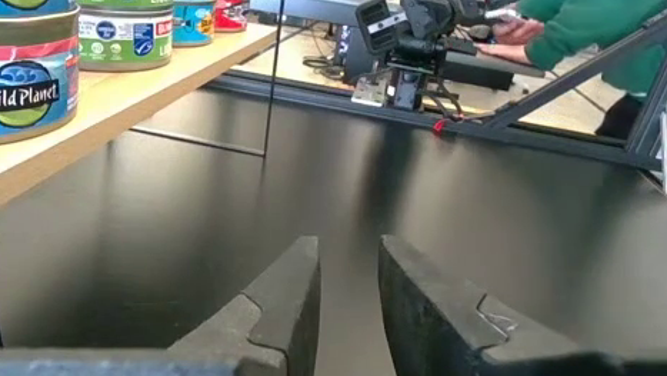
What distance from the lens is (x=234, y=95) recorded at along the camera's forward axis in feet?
2.52

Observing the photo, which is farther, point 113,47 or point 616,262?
point 616,262

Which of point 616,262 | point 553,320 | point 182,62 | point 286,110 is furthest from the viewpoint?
point 286,110

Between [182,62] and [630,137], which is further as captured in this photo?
[630,137]

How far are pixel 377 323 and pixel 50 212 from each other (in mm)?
298

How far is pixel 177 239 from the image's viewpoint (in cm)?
39.3

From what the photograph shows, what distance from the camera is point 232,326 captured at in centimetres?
6.3

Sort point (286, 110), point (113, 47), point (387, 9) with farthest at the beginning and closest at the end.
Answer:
1. point (286, 110)
2. point (387, 9)
3. point (113, 47)

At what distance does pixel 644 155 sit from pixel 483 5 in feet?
1.28

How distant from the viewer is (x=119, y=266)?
1.145ft

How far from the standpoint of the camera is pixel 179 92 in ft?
0.90

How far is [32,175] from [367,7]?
48.3 centimetres

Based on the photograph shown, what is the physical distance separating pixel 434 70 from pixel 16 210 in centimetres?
58.6

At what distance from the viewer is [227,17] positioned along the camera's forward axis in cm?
41.9

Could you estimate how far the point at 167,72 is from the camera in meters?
0.28

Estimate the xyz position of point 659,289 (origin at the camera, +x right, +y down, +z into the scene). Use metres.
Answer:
(0.302, 0.094, 0.446)

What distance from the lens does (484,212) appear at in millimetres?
531

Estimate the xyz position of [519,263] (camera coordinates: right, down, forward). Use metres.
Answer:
(0.174, 0.071, 0.447)

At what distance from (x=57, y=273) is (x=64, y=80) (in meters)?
0.21

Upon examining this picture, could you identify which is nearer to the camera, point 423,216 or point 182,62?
point 182,62

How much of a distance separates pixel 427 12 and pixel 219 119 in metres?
0.32

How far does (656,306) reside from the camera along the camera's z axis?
1.376 feet

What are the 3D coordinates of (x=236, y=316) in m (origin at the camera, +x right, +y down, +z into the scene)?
(-0.014, 0.018, 0.066)
